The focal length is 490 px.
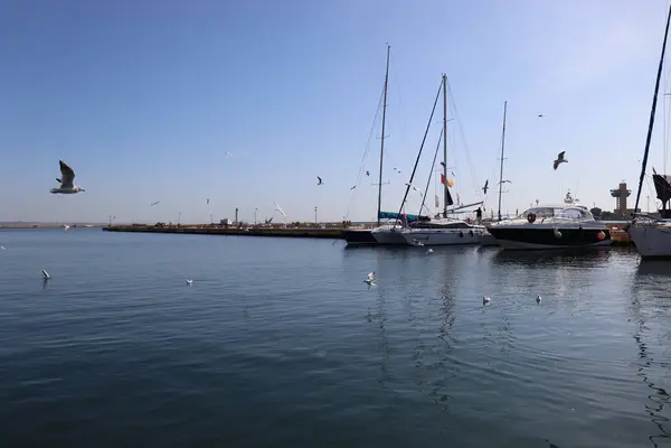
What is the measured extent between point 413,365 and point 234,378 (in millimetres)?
4085

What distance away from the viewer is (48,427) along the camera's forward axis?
26.1 feet

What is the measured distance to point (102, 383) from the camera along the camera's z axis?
10.2 metres

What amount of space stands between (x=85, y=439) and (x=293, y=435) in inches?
126

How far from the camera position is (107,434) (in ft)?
25.2

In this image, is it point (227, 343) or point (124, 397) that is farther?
point (227, 343)

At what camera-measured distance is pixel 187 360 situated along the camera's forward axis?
39.1 ft

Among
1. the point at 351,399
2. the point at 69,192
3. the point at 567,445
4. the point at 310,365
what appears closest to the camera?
the point at 567,445

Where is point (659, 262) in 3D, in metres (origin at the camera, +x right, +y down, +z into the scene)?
(26.13, 3.11, 39.34)

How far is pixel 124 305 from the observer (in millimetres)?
20641

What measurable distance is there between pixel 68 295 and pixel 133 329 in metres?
10.5

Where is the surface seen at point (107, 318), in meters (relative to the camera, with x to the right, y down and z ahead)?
(-8.19, 3.40, 17.55)

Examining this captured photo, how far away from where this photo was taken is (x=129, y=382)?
10.2m

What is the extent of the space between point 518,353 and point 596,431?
15.5ft

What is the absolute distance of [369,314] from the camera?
18031mm

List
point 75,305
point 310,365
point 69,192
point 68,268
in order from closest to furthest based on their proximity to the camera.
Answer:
point 310,365 < point 75,305 < point 69,192 < point 68,268

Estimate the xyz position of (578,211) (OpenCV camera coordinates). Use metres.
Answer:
(30.00, -1.59, 60.12)

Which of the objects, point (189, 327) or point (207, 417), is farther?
point (189, 327)

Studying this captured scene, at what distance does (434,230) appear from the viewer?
62.7m

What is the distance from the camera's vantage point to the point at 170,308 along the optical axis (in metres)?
19.7

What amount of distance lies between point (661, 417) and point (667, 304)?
14.5m

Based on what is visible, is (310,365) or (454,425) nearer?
(454,425)

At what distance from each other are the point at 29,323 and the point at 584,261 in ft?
135
